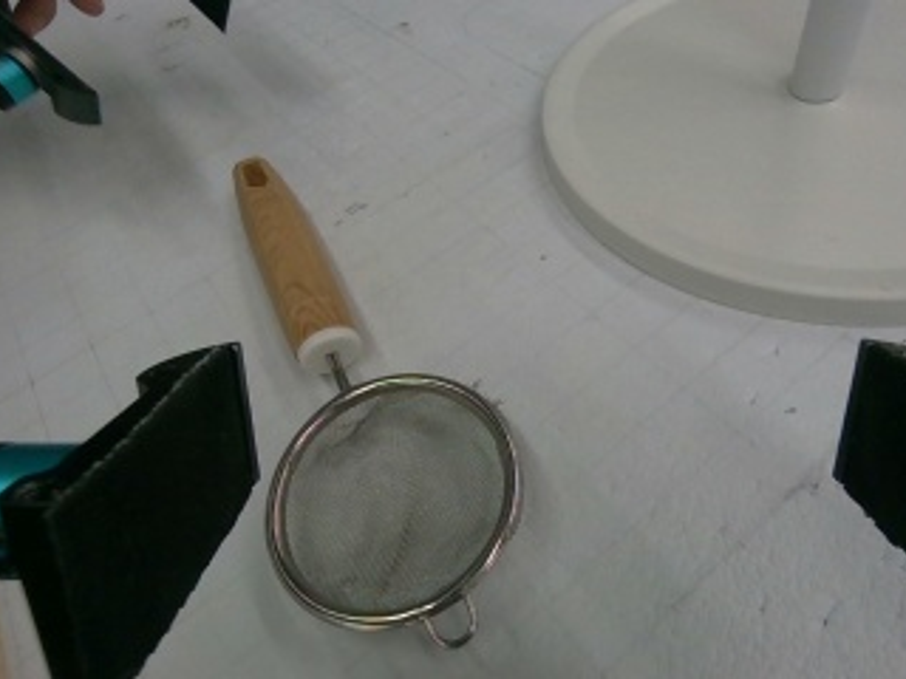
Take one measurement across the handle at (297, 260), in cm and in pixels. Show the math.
Physical size ≈ 2.2 cm
Endpoints: (264, 274), (324, 250)
Size in the image = sqrt((324 - 264)^2 + (274 - 250)^2) = 65 px
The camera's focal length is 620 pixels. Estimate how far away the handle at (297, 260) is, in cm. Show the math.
Distance = focal length * physical size / size in the image = 620 * 2.2 / 65 = 21.0 cm
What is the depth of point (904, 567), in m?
0.14
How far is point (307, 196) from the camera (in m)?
0.26
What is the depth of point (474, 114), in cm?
27.8
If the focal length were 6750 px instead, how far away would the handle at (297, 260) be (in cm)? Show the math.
Distance = focal length * physical size / size in the image = 6750 * 2.2 / 65 = 228.5 cm
